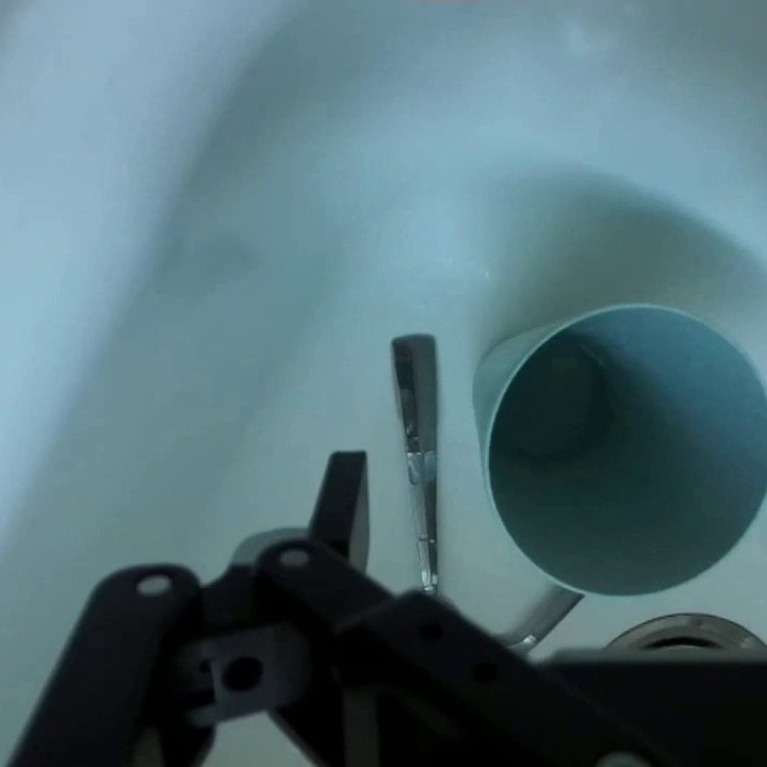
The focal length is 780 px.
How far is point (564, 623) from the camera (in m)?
0.37
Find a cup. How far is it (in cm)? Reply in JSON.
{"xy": [624, 419], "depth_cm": 31.8}
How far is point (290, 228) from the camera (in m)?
0.32
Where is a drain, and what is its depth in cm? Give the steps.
Pixel: (690, 632)
Edge pixels: (623, 633), (751, 633)
Size in pixels = 751 − 623 = 128 px
Actual size ≈ 6.2 cm
Depth = focal length × actual size / size in pixels = 780 × 6.2 / 128 = 37.8 cm
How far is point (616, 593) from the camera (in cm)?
22.5
